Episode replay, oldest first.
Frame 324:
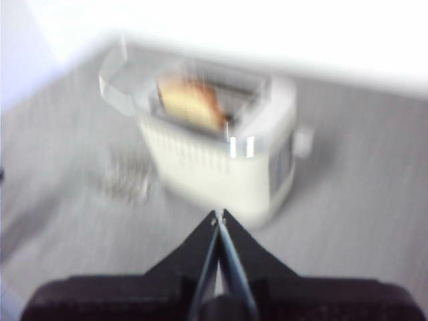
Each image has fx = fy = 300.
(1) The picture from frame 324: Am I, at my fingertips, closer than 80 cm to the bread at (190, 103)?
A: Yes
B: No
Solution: A
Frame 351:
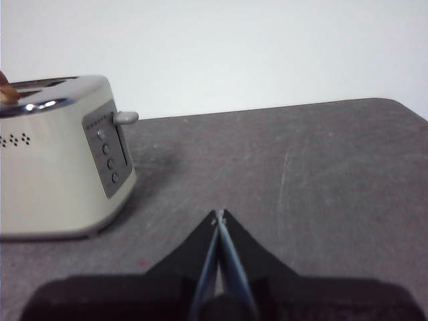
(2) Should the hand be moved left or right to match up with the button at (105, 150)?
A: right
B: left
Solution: B
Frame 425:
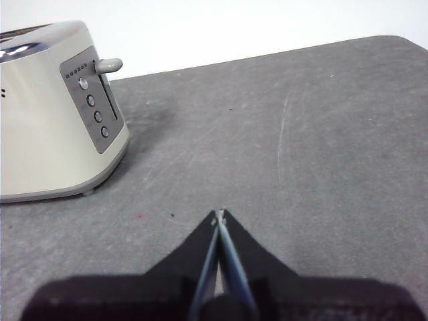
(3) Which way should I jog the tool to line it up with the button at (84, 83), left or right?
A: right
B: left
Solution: B
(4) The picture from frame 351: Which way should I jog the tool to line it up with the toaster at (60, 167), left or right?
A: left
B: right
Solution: A
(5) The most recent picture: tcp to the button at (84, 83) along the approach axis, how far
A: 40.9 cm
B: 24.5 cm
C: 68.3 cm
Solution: B
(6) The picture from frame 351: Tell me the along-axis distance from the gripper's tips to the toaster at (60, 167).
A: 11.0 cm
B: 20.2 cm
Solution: B
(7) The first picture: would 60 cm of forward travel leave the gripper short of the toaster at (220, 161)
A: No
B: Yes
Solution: A
